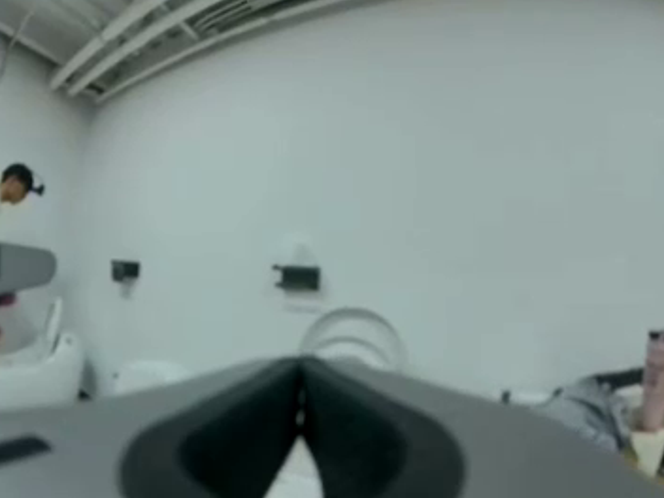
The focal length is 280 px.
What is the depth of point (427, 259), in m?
0.952
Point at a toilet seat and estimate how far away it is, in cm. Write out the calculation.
Position in the image: (353, 329)
Edges: (309, 327), (400, 344)
Size in the image = sqrt((400 - 309)**2 + (344 - 327)**2) = 93 px
Real size ~ 28.5 cm
Distance from the camera = focal length * real size / size in the image = 280 * 28.5 / 93 = 85.8 cm
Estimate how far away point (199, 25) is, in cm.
161.0
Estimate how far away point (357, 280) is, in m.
1.043
